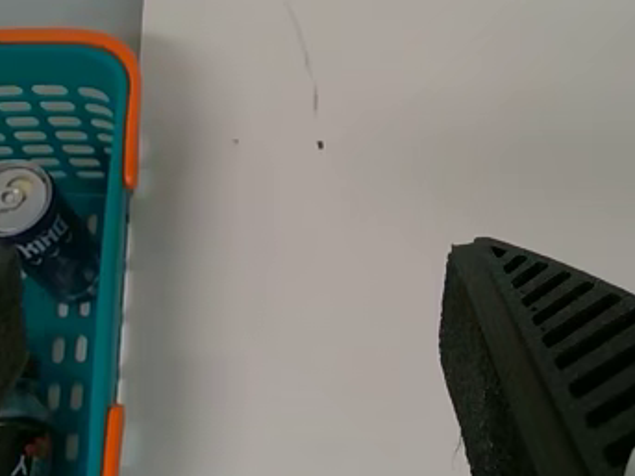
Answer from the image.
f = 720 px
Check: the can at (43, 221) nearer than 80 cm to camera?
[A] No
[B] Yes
[B]
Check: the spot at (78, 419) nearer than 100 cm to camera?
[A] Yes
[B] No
[A]
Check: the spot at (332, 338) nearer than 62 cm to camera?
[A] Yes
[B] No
[A]
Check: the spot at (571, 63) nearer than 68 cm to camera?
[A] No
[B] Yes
[B]
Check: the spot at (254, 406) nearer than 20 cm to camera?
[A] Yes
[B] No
[B]
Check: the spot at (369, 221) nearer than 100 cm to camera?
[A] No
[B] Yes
[B]
